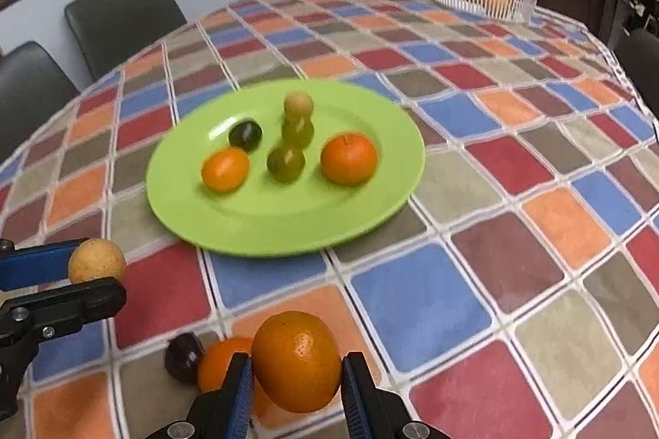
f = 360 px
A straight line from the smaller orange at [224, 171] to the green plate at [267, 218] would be 4.8cm long.
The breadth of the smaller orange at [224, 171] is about 3.6cm.
